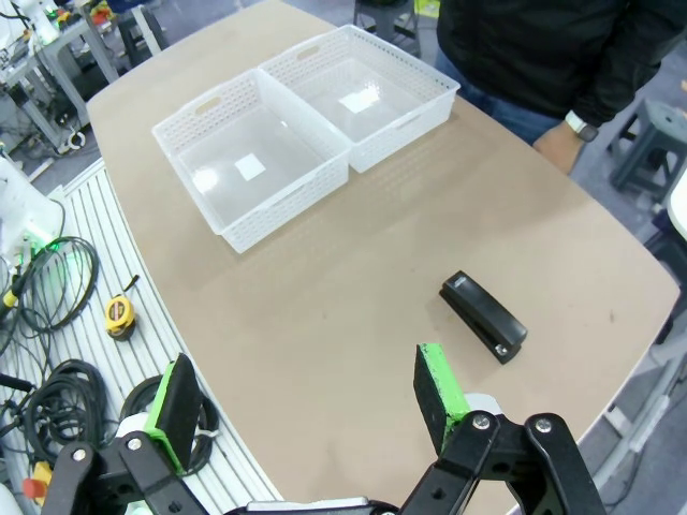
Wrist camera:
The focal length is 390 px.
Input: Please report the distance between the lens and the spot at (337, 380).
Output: Around 0.435 m.
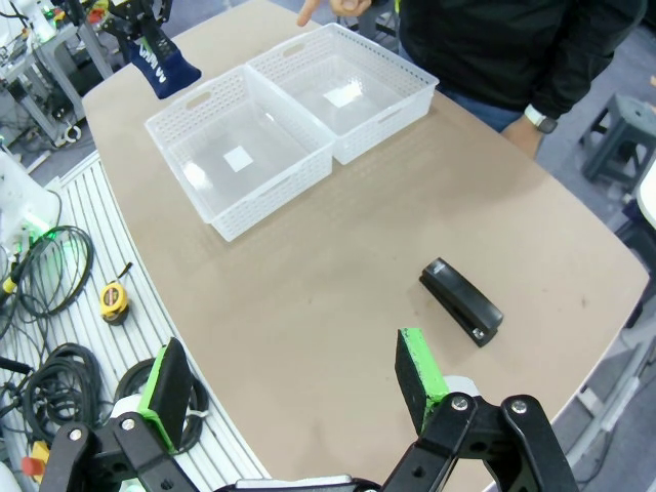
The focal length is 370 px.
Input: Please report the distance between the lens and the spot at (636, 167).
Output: Around 1.538 m.
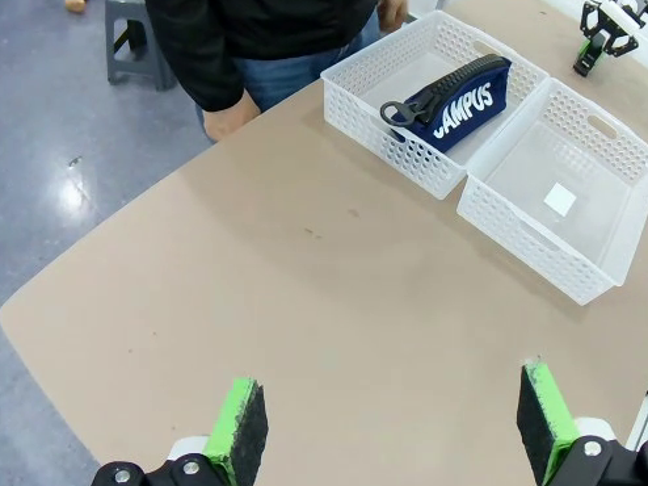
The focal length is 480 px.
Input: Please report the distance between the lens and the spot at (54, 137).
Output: Around 1.680 m.
